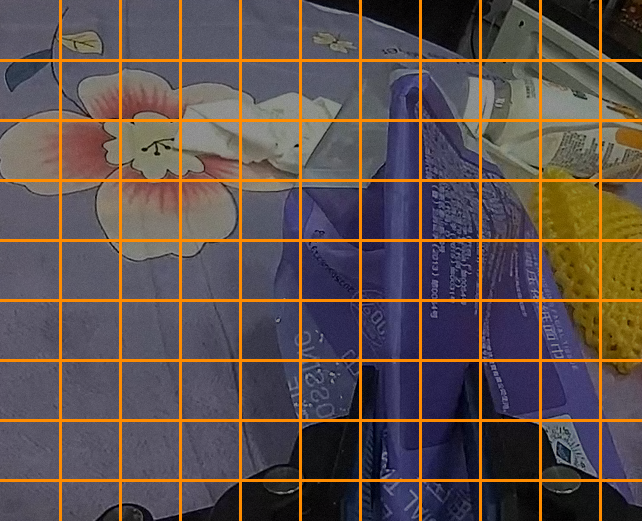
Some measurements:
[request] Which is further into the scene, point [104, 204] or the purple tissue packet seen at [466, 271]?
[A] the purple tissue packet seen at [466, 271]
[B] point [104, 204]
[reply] B
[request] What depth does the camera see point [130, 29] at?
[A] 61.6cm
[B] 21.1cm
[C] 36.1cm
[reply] C
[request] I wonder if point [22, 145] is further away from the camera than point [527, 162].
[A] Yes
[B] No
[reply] B
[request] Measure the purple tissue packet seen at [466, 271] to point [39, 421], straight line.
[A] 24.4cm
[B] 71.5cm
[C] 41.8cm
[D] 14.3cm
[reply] D
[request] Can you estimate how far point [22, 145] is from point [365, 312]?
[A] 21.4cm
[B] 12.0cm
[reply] A
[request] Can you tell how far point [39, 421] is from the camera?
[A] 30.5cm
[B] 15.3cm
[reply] B
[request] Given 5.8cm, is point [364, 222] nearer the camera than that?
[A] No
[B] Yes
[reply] A
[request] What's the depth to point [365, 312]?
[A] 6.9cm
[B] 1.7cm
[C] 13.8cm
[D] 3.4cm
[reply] C
